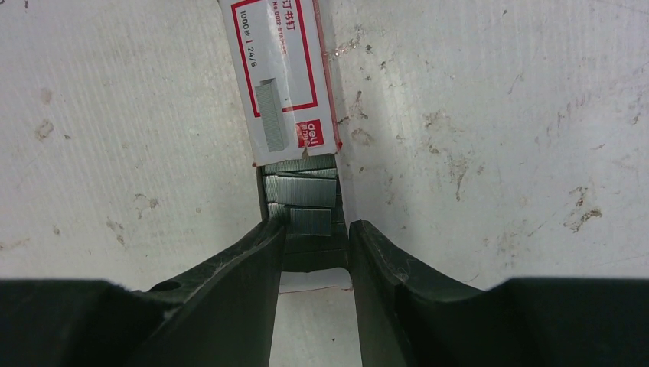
**fingertips to the box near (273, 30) under 3.4cm?**
no

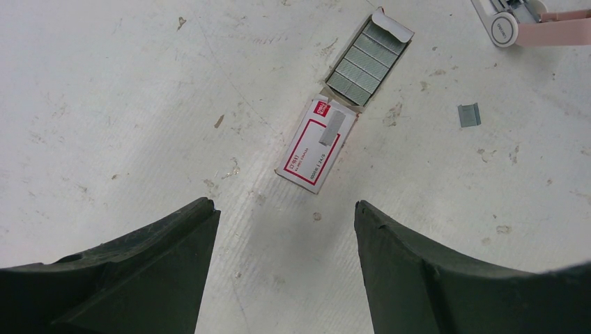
**fingertips to the red-and-white box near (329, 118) under 22cm?**
yes

